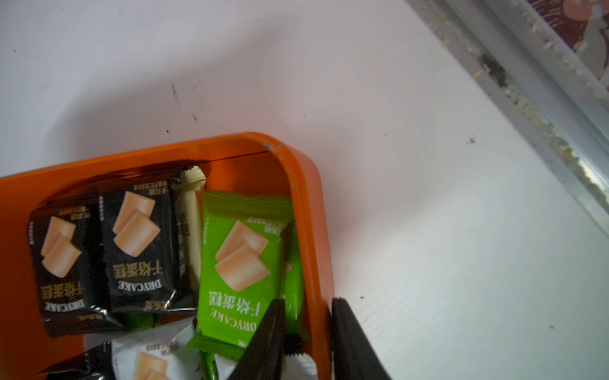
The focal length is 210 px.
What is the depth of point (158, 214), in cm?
10.6
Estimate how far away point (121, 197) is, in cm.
11.0
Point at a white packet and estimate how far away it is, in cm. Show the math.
Location: (151, 355)
Opposite edges: (112, 352), (191, 349)
Apparent size = √((191 − 112)² + (352 − 349)²) = 79 px
Actual size ≈ 4.3 cm
Distance from the camera = focal length × actual size ÷ apparent size = 210 × 4.3 ÷ 79 = 11.4 cm
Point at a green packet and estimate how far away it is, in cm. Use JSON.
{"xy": [246, 222], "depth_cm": 9.9}
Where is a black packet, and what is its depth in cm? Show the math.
Location: (73, 284)
Opposite edges: (57, 200), (84, 333)
Apparent size = √((84 − 57)² + (333 − 200)²) = 136 px
Actual size ≈ 7.1 cm
Distance from the camera = focal length × actual size ÷ apparent size = 210 × 7.1 ÷ 136 = 11.0 cm
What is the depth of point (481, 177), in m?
0.114
